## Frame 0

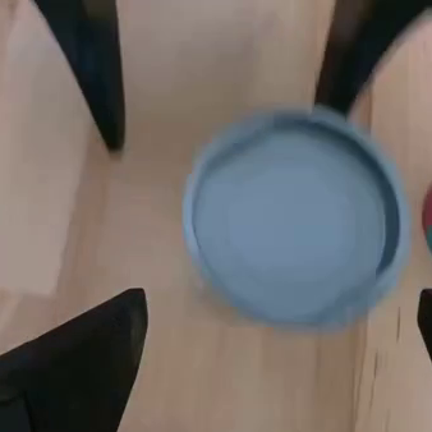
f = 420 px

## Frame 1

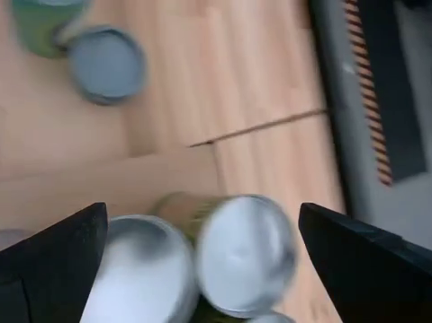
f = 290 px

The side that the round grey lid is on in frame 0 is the right.
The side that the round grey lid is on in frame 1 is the left.
